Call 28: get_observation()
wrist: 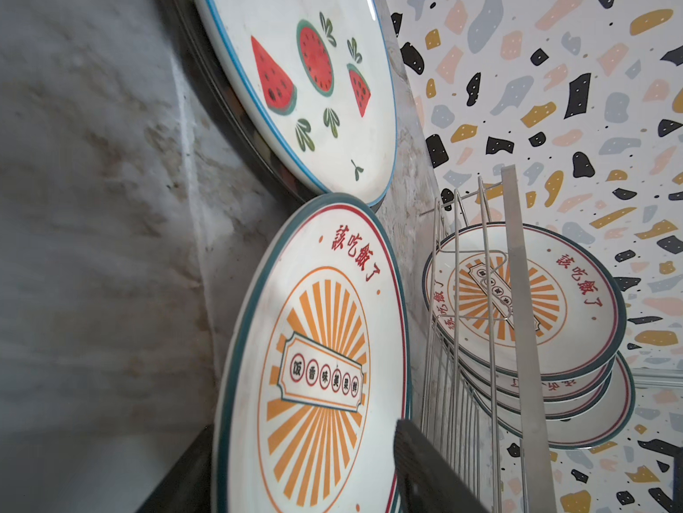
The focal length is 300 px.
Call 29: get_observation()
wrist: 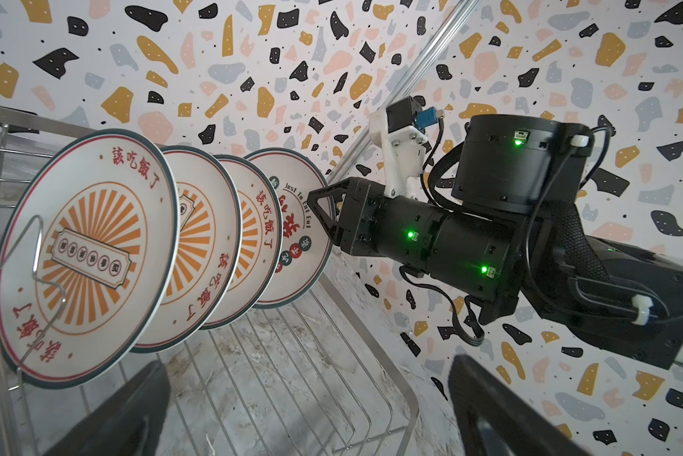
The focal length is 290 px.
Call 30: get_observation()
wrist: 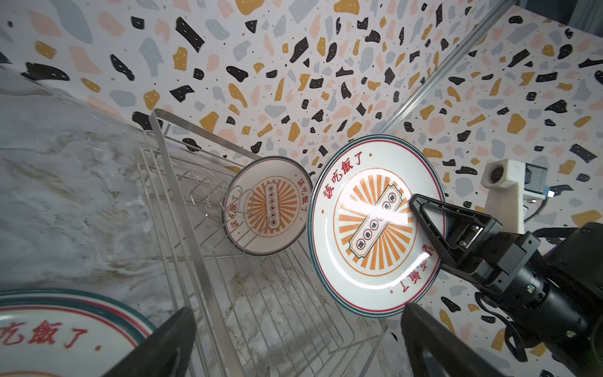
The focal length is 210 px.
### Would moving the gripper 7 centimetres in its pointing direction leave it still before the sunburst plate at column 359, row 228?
yes

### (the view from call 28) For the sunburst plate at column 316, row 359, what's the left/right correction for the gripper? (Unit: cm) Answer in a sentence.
It's 0.6 centimetres to the right.

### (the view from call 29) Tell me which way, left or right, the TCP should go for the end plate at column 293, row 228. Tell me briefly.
Hmm, left.

